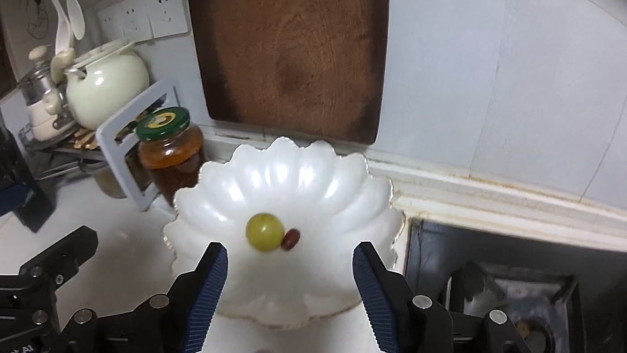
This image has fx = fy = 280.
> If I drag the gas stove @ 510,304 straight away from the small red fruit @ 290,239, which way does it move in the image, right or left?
right
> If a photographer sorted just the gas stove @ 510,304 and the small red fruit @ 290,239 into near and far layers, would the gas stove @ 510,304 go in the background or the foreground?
the foreground
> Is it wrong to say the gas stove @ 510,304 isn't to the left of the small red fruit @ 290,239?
no
